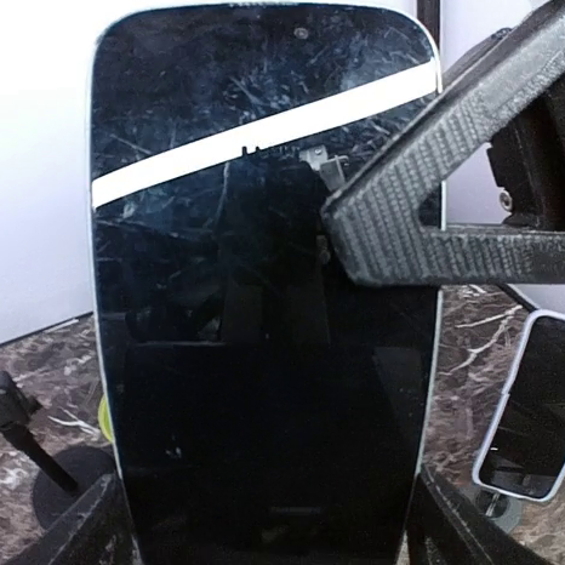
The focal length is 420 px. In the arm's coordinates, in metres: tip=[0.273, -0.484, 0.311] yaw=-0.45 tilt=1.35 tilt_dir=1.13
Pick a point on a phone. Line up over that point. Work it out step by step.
Phone: pixel (557, 377)
Spot straight below the gripper: (270, 496)
Offset right in the image ≈ 0.210 m
Offset up in the image ≈ 0.113 m
Image right, in the arm's axes = (cos(yaw), sin(yaw)) = (cos(-0.45), sin(-0.45)) = (0.900, -0.435)
Image up, in the arm's axes = (-sin(yaw), cos(yaw)) = (0.435, 0.900)
Move = offset right × image right + offset up × image up = 0.210 × (0.900, -0.435) + 0.113 × (0.435, 0.900) = (0.238, 0.010) m
Target = tip + move = (0.273, -0.484) + (0.238, 0.010) = (0.511, -0.474) m
Distance to move = √(0.238² + 0.010²) = 0.238 m
Lined up before moving (within 0.02 m)? 0.238 ≥ 0.02, so no
